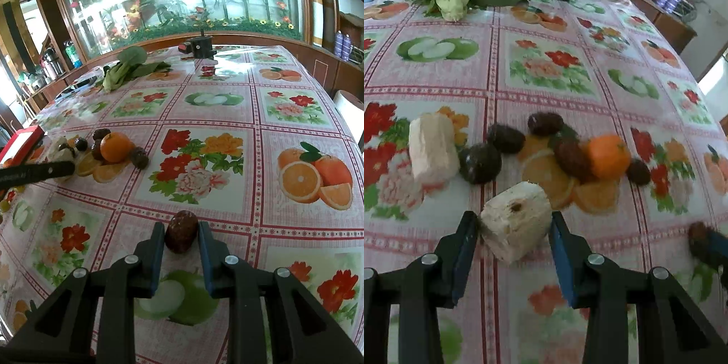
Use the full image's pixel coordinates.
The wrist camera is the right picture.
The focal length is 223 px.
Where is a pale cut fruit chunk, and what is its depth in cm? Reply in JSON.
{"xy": [515, 225], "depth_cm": 10.2}
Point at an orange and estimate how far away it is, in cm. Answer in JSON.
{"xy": [609, 156], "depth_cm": 14.2}
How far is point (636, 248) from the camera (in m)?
0.139
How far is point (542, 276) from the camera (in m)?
0.119
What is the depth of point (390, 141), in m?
0.140
